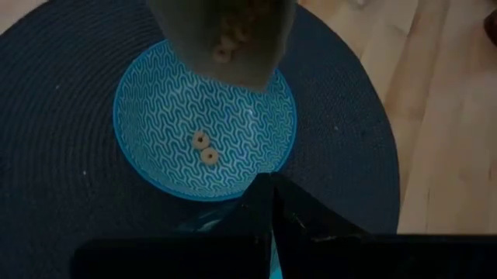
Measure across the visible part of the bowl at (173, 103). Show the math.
Real size ≈ 11.7 cm
Opposite edges: (114, 103), (291, 150)
Apparent size = √((291 - 114)² + (150 - 103)²) = 183 px
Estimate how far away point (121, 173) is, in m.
0.196
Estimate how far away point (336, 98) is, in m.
0.260
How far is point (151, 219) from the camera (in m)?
0.192
